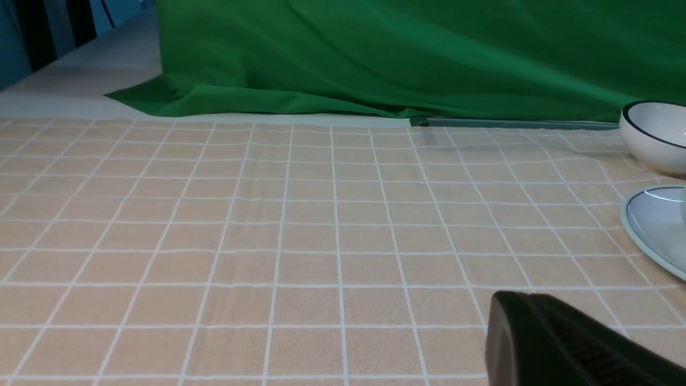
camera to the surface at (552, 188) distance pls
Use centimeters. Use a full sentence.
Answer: The camera sees the surface at (552, 188) at a depth of 49.0 centimeters.
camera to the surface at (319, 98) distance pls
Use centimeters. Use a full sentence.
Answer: The camera sees the surface at (319, 98) at a depth of 62.6 centimeters.
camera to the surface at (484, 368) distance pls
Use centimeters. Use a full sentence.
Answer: The camera sees the surface at (484, 368) at a depth of 29.5 centimeters.
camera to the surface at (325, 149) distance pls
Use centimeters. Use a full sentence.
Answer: The camera sees the surface at (325, 149) at a depth of 54.1 centimeters.
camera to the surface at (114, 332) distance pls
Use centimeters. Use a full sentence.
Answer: The camera sees the surface at (114, 332) at a depth of 30.5 centimeters.
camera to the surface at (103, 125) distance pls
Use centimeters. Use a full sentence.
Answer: The camera sees the surface at (103, 125) at a depth of 56.8 centimeters.
